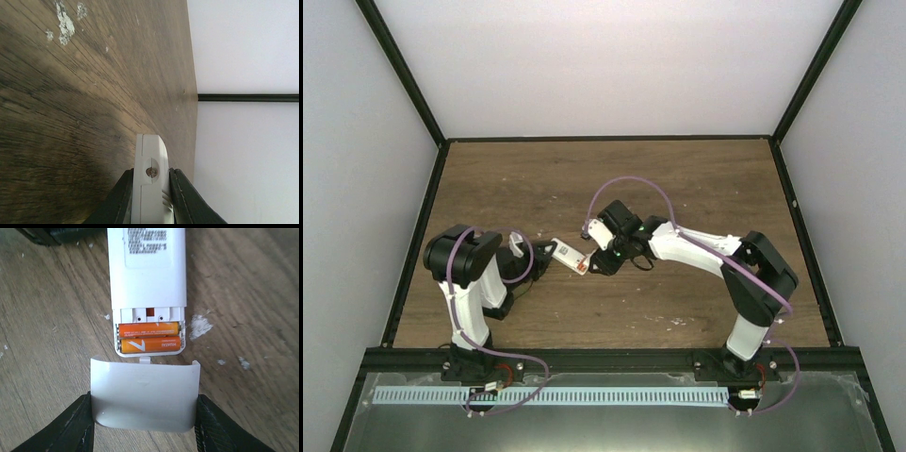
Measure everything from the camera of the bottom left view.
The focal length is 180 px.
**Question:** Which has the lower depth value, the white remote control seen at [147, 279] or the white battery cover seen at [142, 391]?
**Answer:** white battery cover

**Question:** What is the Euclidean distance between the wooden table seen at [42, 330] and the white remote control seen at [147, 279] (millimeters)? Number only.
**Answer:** 115

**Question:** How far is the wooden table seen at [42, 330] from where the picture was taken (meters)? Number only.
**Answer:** 0.171

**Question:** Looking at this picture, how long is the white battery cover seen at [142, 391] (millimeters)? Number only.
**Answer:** 52

